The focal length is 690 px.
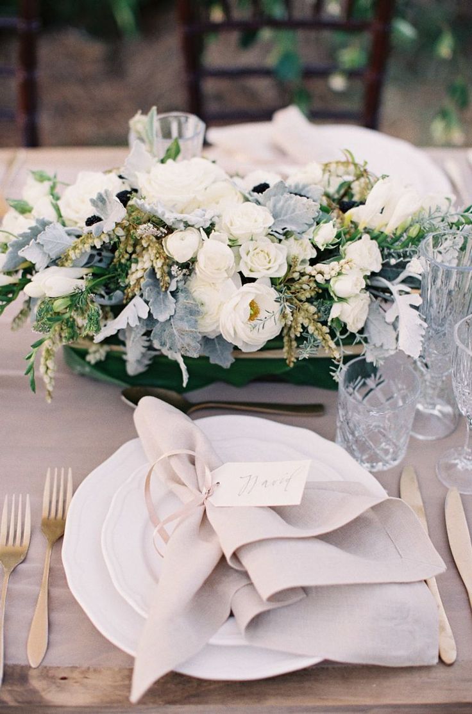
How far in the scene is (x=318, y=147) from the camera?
1.48 metres

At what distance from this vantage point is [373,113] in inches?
76.5

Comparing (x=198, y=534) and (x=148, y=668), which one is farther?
(x=198, y=534)

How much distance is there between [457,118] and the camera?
3549 mm

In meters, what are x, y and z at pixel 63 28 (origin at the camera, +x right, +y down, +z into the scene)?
(-0.93, -1.77, 3.73)

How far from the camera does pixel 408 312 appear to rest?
86 centimetres

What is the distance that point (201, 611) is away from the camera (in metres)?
0.68

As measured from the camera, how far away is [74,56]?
148 inches

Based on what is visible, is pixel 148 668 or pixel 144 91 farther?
pixel 144 91

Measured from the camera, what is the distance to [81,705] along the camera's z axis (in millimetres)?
662

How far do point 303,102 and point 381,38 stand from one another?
4.65 feet

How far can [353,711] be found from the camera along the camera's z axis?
0.67 metres

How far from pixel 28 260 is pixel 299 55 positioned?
3.10 m

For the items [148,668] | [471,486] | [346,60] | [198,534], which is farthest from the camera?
[346,60]

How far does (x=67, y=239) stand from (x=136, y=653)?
513 mm

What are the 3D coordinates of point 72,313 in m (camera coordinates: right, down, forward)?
(-0.21, -0.06, 0.87)

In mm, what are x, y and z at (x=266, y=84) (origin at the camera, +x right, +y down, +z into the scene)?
(163, -1458, 3695)

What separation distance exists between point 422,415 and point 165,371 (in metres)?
0.38

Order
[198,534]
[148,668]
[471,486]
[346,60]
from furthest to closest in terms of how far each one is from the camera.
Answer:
[346,60] → [471,486] → [198,534] → [148,668]

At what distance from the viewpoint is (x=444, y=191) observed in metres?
1.41

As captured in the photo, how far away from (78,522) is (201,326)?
0.28 metres

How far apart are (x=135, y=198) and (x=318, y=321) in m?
0.28
